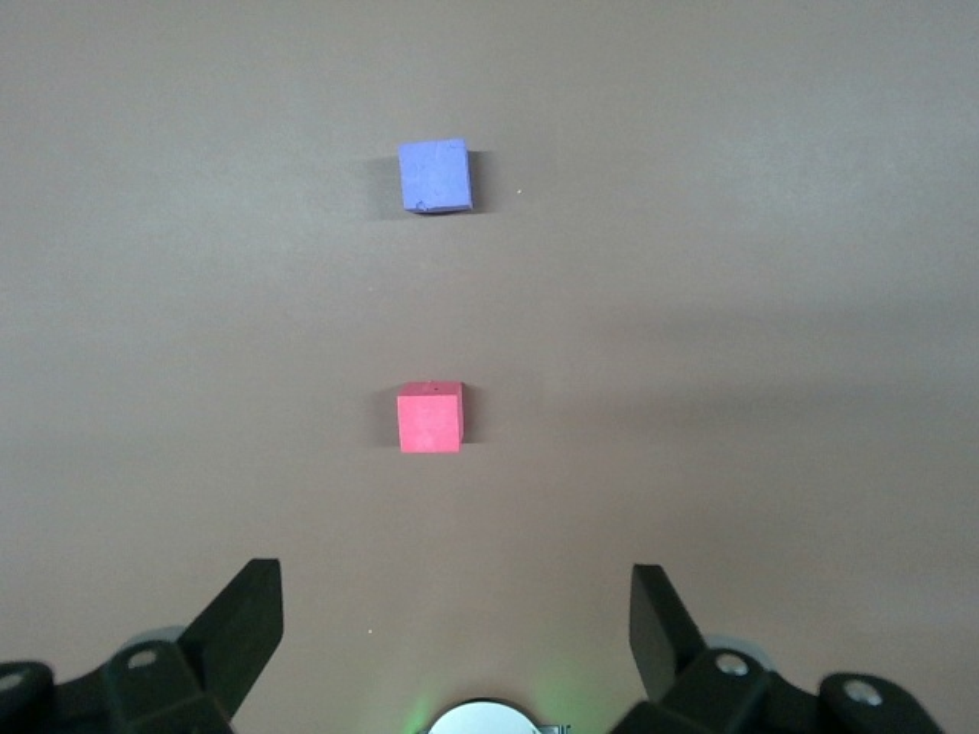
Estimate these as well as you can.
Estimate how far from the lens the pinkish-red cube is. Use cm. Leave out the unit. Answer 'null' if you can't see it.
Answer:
58.9
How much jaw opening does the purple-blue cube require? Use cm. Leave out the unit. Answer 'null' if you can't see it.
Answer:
6.4
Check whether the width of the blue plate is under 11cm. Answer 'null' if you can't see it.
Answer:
null
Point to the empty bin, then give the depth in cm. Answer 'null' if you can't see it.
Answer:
null
